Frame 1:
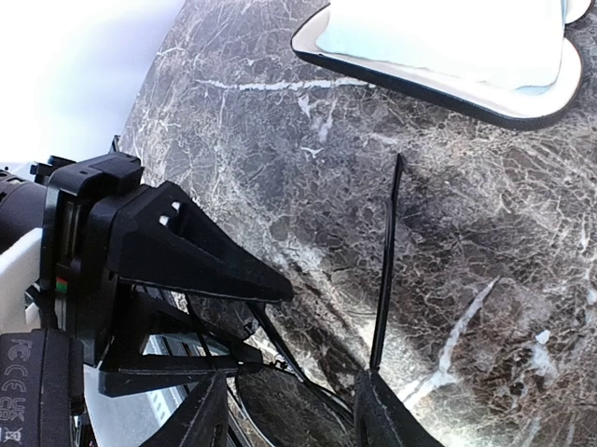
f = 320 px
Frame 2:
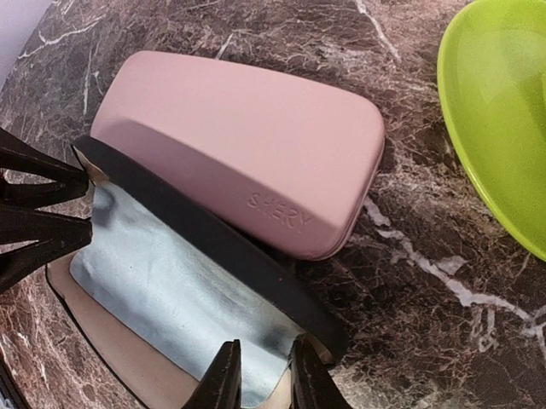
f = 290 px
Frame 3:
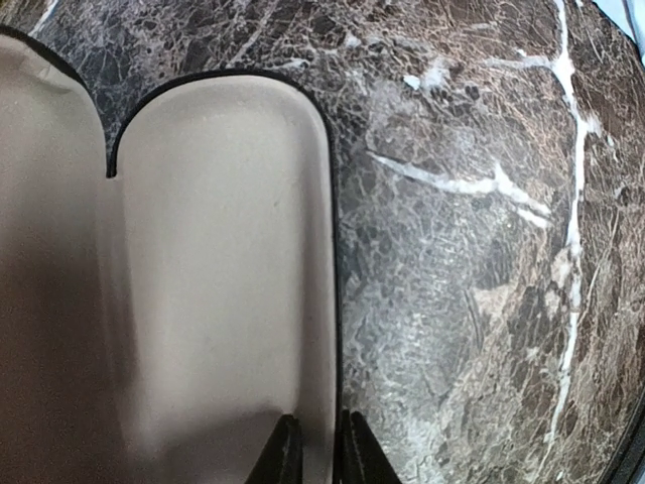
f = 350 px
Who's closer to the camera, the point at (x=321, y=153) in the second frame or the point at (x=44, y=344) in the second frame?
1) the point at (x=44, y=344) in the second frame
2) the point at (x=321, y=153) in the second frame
2)
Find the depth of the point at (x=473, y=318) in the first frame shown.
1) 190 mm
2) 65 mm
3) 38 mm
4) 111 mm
4)
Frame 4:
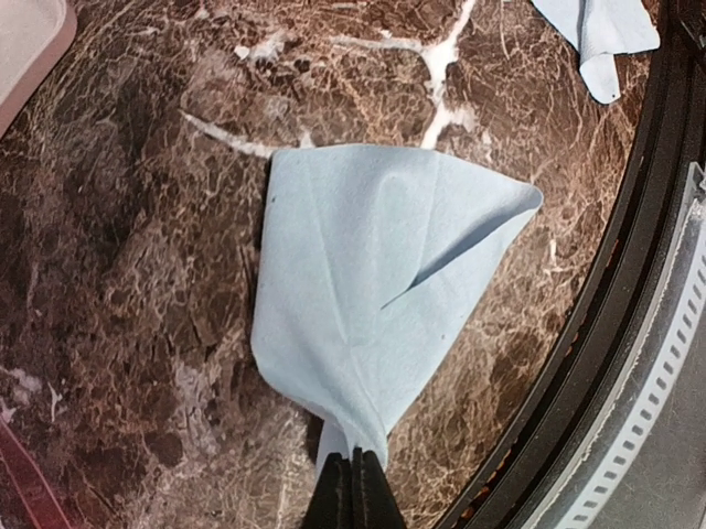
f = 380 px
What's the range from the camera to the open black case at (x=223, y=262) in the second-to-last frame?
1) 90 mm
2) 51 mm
1)
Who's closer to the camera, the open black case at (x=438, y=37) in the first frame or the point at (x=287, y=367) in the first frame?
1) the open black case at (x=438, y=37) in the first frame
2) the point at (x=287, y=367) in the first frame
1)
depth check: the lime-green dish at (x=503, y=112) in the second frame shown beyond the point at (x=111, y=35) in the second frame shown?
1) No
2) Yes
1)
